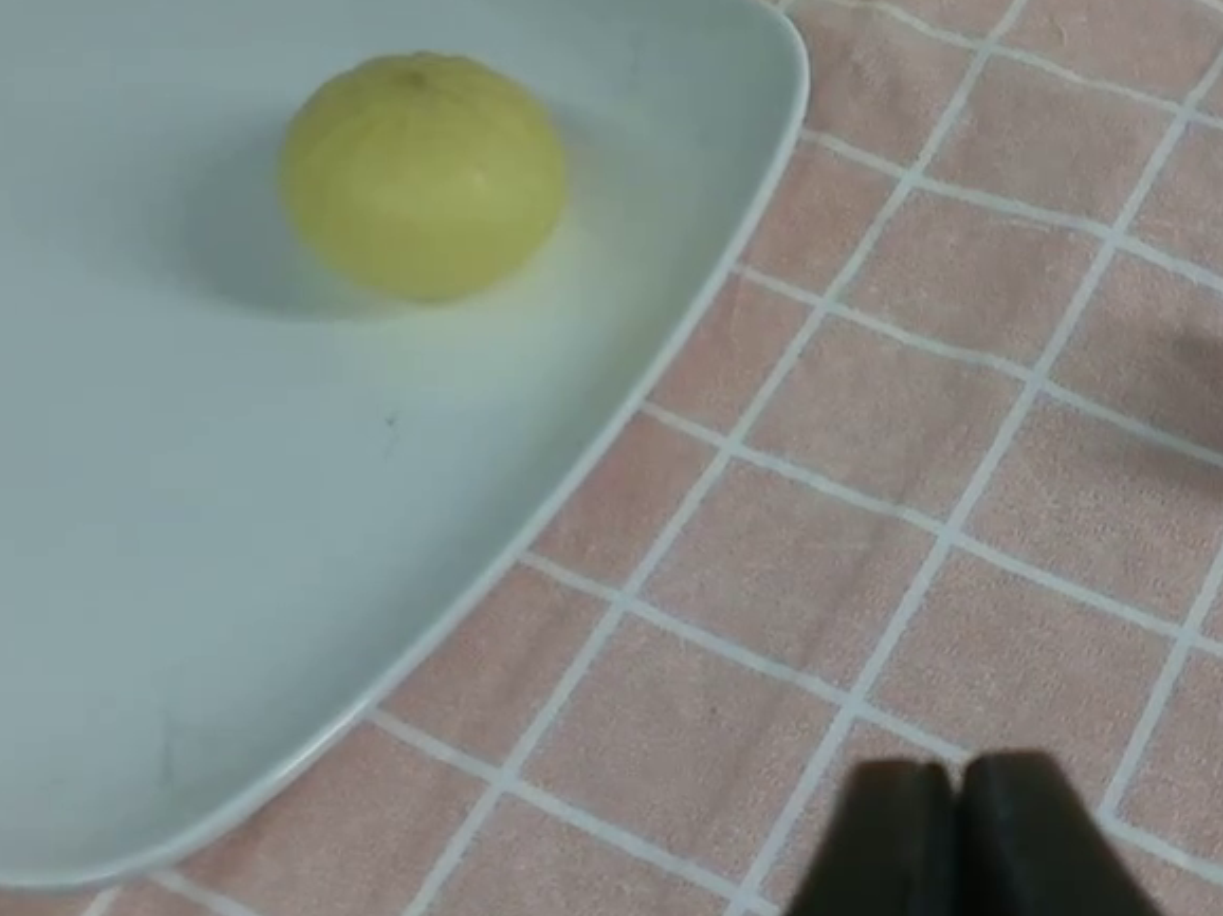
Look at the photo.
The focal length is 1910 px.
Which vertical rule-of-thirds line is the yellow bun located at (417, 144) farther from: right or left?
right
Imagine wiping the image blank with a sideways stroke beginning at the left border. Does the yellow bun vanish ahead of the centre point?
yes
